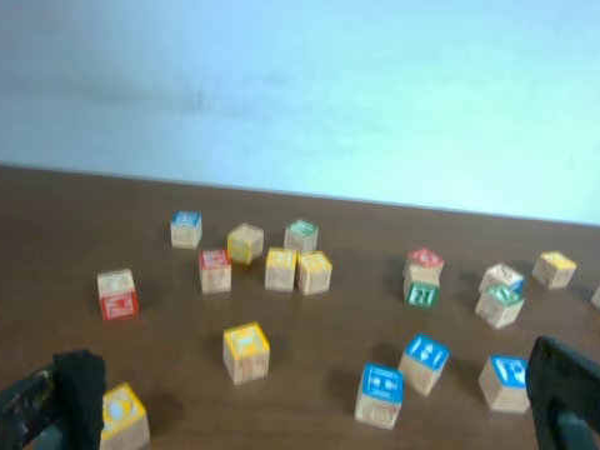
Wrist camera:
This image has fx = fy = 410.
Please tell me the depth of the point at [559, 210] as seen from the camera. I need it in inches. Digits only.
25.6
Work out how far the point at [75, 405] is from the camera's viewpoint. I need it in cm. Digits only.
7.9
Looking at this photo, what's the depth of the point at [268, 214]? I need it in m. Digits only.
0.580
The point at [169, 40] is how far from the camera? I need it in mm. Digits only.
543
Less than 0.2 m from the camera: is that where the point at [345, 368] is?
no
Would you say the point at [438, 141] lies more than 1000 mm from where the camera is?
no
